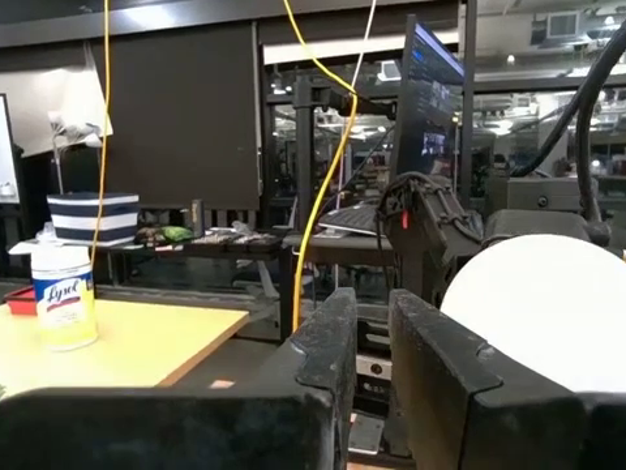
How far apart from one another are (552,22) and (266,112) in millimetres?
2252

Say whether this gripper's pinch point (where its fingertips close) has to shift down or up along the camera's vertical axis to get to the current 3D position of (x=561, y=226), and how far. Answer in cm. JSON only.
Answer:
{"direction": "up", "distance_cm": 2.4}

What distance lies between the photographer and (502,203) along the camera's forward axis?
238 mm

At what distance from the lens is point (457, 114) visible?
4.499ft

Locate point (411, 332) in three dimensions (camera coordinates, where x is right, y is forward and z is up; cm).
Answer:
(1.9, 8.2, -1.9)

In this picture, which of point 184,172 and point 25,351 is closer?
point 25,351

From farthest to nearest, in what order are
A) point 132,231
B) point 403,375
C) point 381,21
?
point 381,21, point 132,231, point 403,375

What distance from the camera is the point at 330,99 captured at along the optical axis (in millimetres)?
1073

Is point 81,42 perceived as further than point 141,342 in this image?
Yes

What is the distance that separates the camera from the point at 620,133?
3182 millimetres

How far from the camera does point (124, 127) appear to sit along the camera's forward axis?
3498 millimetres

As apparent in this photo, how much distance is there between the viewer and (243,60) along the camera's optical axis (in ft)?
10.607

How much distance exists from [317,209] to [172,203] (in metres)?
2.789

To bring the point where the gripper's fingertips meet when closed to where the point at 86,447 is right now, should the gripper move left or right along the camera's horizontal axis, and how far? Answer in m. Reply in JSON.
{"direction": "left", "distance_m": 0.033}

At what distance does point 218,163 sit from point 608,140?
309.4cm

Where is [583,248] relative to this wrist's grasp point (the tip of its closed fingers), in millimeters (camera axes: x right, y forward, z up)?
(62, 6, 16)

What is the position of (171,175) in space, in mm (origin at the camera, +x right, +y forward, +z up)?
(-1163, 3510, 489)

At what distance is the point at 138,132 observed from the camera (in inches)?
137.31

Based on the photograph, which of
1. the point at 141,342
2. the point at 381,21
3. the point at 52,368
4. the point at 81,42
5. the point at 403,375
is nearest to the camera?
the point at 403,375

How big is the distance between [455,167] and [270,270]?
5.442 feet

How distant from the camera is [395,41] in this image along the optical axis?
2.879 m

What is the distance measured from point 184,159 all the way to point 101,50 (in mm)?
1073

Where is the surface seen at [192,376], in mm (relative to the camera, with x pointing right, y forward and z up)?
(-273, 958, -320)

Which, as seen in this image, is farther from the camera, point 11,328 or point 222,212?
point 222,212

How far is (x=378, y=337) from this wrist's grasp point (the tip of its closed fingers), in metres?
0.116

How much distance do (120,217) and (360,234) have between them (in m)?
1.677

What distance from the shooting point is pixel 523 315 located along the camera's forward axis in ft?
0.360
